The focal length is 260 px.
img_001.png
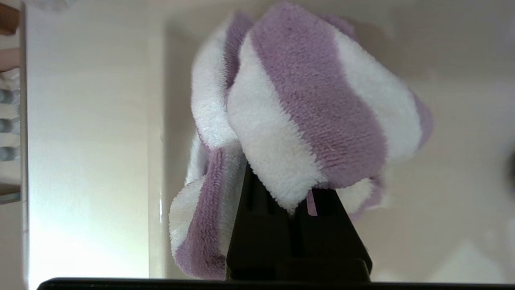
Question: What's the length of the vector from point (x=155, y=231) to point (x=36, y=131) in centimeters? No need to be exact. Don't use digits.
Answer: twenty-one centimetres

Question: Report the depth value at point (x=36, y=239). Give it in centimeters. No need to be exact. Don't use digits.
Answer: thirty-three centimetres

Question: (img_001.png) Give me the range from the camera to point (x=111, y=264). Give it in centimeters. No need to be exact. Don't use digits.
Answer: twenty-nine centimetres

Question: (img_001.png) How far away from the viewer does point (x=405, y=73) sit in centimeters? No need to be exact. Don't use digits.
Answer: twenty-one centimetres

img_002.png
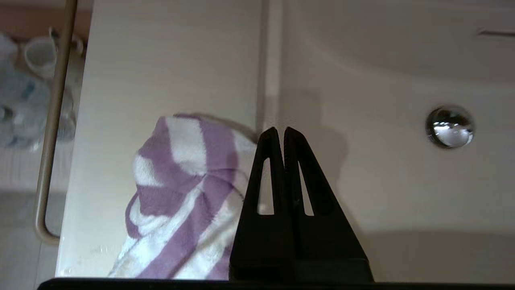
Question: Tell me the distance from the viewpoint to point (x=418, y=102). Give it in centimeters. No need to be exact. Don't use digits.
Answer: thirty-nine centimetres

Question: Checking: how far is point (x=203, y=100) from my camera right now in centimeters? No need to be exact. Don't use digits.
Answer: thirty-two centimetres

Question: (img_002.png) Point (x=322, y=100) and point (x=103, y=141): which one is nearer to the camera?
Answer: point (x=103, y=141)

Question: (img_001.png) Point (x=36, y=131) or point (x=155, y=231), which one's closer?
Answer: point (x=155, y=231)

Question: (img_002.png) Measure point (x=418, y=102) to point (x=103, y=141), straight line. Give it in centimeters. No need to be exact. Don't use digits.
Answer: forty-three centimetres

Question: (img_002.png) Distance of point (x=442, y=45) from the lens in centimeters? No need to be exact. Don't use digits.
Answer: thirty-five centimetres

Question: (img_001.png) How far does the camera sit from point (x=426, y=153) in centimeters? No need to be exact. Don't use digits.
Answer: twenty-four centimetres

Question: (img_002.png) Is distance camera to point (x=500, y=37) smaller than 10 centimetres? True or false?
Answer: false

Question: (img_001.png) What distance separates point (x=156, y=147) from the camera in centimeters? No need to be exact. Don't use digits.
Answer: twenty-seven centimetres

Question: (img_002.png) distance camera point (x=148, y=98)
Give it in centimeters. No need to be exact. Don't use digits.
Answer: thirty-one centimetres

